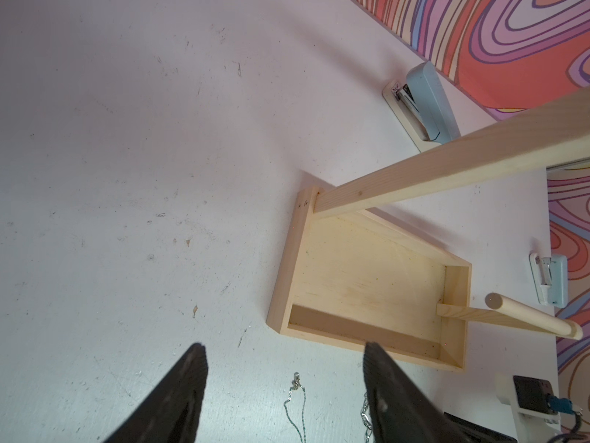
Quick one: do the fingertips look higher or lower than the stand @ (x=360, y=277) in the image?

lower

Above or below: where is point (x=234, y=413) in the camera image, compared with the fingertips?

below

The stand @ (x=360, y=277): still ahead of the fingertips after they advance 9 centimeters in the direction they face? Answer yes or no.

yes

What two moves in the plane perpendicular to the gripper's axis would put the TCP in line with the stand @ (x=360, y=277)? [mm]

105 millimeters to the right, 130 millimeters down

